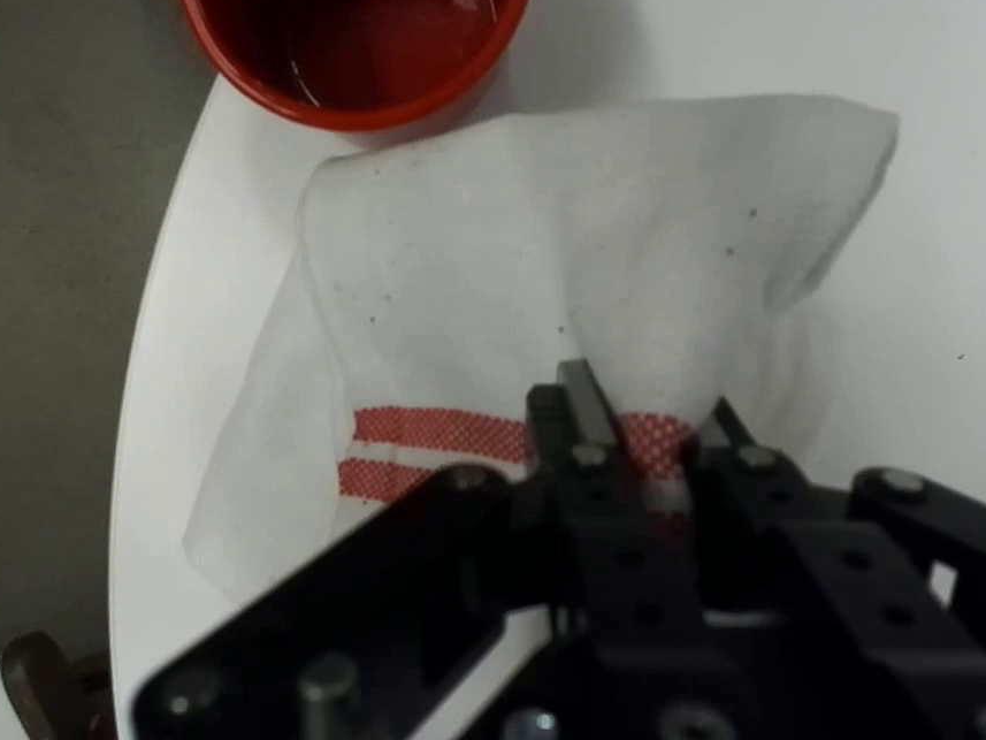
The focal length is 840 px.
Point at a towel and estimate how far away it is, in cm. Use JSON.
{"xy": [463, 269], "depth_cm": 18.1}
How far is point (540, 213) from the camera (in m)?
0.17
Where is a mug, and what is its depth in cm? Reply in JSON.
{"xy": [369, 15], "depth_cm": 29.1}
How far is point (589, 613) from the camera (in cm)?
9.1
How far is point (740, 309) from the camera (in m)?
0.15
